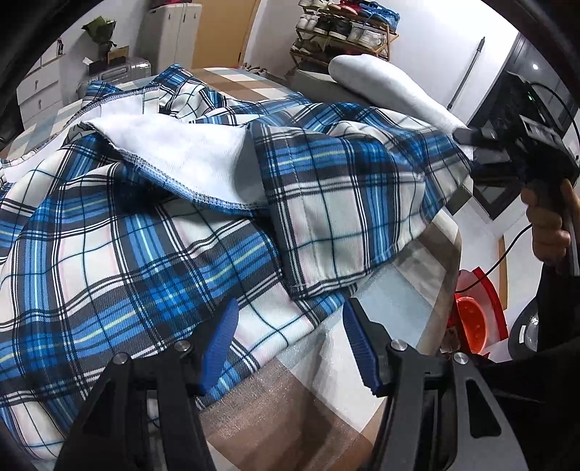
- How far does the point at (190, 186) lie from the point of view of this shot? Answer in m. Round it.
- 0.13 metres
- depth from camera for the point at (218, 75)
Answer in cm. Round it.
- 38 centimetres
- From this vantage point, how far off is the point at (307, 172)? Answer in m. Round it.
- 0.14 metres
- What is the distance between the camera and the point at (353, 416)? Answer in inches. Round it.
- 4 inches
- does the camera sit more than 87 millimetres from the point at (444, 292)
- Yes
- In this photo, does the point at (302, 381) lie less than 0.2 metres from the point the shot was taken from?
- Yes
